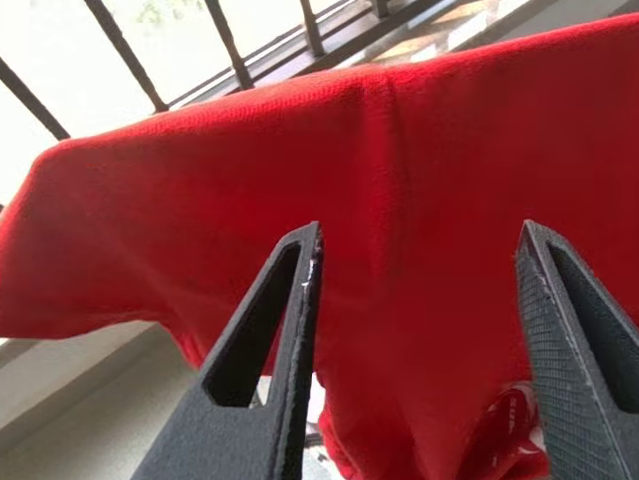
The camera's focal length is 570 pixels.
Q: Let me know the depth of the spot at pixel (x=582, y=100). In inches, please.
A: 6.7 in
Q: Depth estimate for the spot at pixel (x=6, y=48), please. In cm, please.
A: 72.9 cm
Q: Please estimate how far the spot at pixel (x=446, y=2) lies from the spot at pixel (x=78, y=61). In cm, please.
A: 61.8 cm
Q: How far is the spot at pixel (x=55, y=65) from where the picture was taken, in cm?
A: 77.9 cm
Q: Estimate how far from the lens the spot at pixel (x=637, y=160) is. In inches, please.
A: 7.1 in
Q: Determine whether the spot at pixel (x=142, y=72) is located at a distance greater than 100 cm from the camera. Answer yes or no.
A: No
